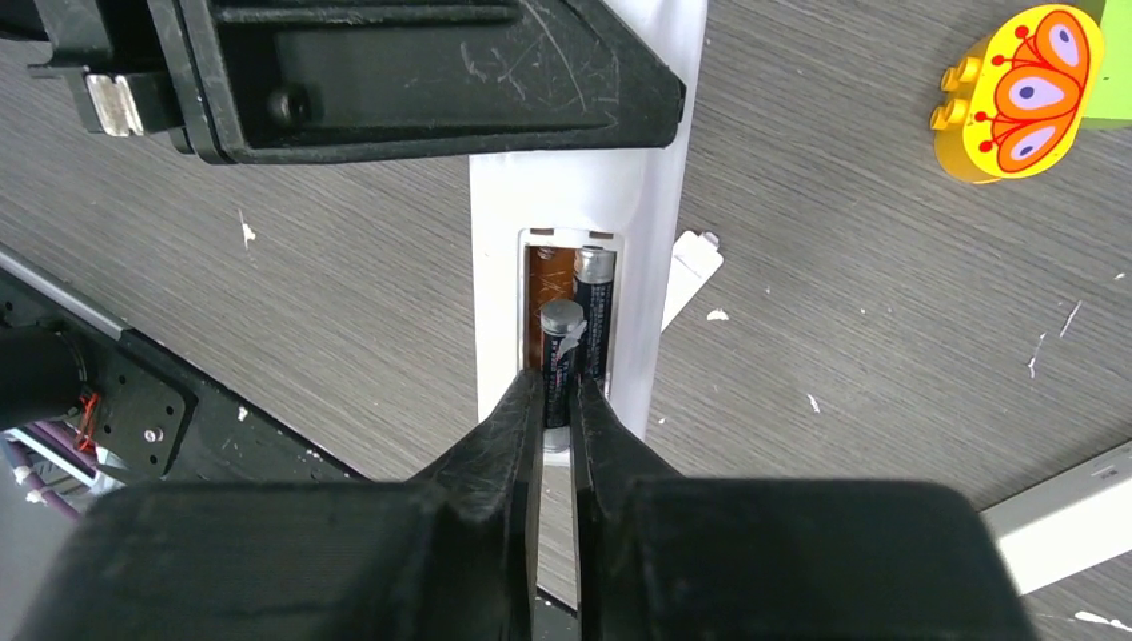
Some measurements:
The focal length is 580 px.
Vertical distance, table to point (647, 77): 0.185 m
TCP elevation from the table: 0.157 m
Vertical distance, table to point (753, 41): 0.000 m
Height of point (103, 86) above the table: 0.223 m
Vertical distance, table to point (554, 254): 0.166 m
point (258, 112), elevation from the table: 0.208 m
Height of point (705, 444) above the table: 0.000 m
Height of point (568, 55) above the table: 0.189 m
